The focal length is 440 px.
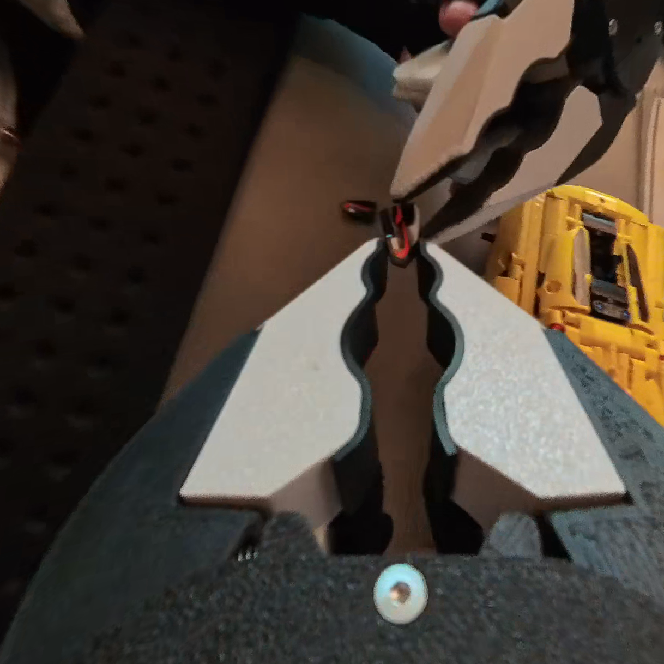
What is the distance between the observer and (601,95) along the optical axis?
0.160 m

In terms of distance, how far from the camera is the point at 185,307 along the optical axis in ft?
0.810

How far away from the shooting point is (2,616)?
21.3cm

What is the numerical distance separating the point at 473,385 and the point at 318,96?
267mm

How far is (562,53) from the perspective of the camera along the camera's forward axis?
139 millimetres

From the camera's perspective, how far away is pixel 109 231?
23.8 cm

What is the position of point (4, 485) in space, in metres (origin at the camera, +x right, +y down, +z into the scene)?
(-0.133, 0.062, 0.219)

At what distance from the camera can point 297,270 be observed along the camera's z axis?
26.6cm

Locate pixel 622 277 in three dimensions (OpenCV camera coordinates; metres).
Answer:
(0.166, -0.031, 0.223)

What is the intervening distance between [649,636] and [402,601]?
0.088 feet

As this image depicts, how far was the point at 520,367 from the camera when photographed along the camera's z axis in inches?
3.21

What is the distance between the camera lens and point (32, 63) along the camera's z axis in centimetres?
27.2

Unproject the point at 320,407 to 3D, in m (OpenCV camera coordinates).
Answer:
(-0.001, 0.013, 0.080)

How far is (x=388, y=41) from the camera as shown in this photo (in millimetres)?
252

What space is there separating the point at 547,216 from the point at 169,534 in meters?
0.242

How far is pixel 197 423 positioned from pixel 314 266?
0.636 feet
